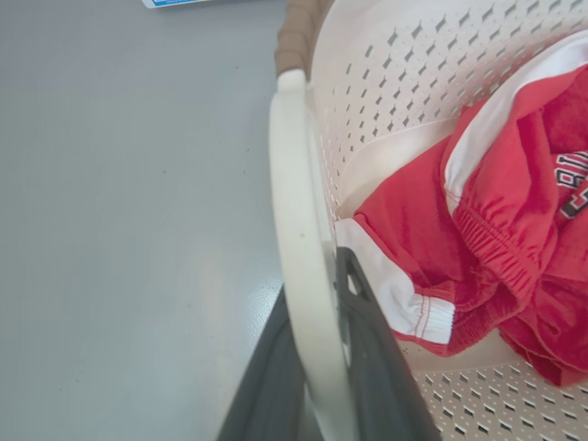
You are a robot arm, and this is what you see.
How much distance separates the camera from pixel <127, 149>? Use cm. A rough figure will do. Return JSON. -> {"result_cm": 24}
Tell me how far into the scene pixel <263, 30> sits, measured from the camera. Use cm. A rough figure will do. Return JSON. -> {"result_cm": 24}
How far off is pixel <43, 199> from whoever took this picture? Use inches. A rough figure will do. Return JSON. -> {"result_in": 10}
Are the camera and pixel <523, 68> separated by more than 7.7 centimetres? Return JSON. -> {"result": true}
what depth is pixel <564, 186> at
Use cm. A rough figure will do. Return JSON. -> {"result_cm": 16}
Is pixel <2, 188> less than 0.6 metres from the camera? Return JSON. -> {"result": true}
